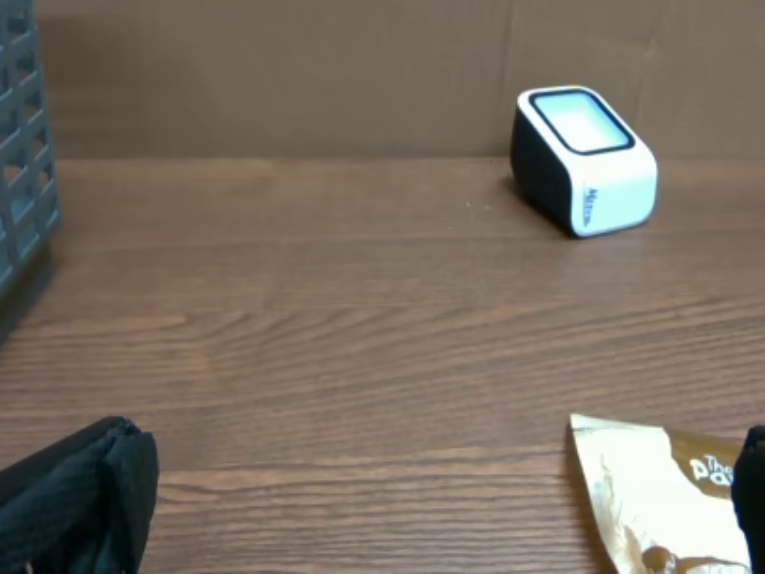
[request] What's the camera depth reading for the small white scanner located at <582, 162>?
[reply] It's roughly 47.6 cm from the lens.
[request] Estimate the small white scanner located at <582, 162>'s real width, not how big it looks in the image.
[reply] 10.2 cm wide.
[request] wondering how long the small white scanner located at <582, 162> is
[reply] Approximately 14.5 cm.
